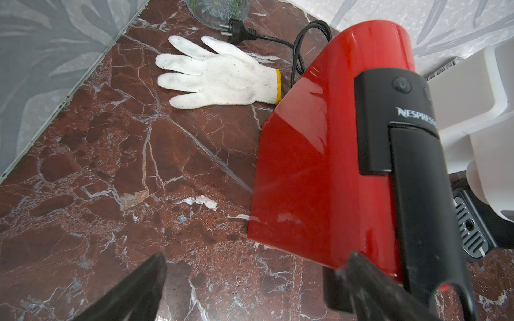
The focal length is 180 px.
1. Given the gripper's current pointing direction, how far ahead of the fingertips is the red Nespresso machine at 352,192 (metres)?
0.029 metres
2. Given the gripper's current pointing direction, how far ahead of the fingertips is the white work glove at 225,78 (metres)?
0.275 metres
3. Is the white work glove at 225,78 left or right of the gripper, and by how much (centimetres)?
5.2 centimetres left
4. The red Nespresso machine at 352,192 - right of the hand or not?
yes
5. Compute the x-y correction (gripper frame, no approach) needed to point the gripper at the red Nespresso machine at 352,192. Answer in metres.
0.060 metres right, 0.021 metres up
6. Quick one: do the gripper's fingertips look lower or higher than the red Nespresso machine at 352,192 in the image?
lower
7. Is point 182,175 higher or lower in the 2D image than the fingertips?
higher
